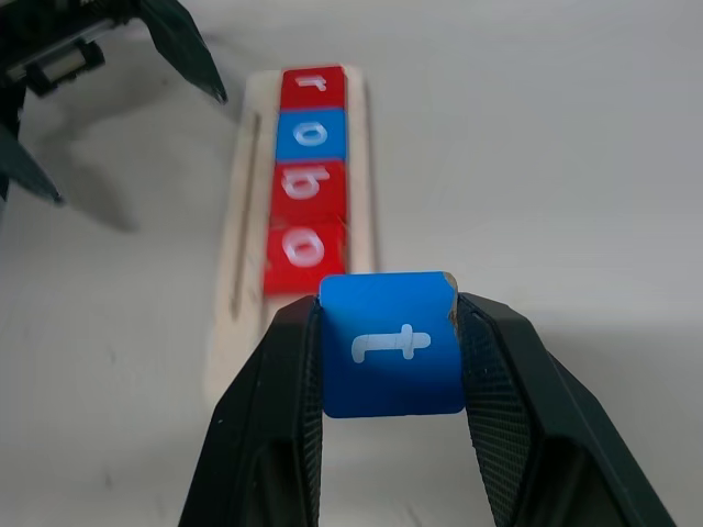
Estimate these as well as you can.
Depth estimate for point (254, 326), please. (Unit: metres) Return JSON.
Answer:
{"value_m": 0.159}
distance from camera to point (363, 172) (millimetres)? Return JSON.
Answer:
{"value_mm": 189}
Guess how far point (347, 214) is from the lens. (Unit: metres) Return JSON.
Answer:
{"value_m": 0.178}
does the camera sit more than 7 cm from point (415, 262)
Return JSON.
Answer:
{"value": true}
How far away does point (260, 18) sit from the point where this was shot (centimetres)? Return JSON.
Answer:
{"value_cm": 25.1}
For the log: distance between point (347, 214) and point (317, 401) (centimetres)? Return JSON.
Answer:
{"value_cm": 10.8}
